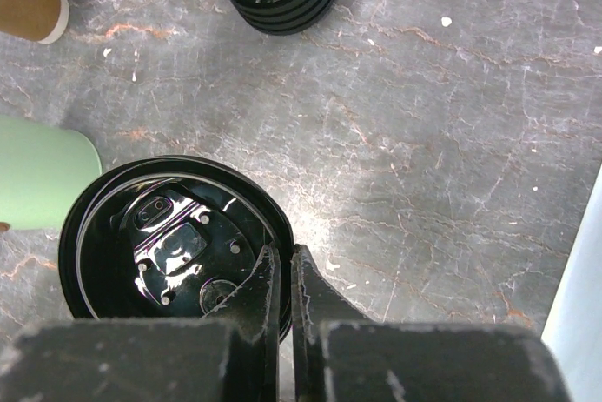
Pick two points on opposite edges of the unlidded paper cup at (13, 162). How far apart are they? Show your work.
Physical size ≈ 9.7 cm
Endpoints: (13, 117), (13, 228)
Size in pixels = 228 - 117 = 111 px
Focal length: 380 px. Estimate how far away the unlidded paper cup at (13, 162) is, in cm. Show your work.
Distance from the camera = focal length * physical size / size in pixels = 380 * 9.7 / 111 = 33.2 cm
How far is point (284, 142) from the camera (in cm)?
31.9
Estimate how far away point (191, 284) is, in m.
0.155
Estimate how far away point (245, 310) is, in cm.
8.3
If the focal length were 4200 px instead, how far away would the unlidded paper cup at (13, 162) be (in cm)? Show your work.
Distance from the camera = focal length * physical size / size in pixels = 4200 * 9.7 / 111 = 367.0 cm
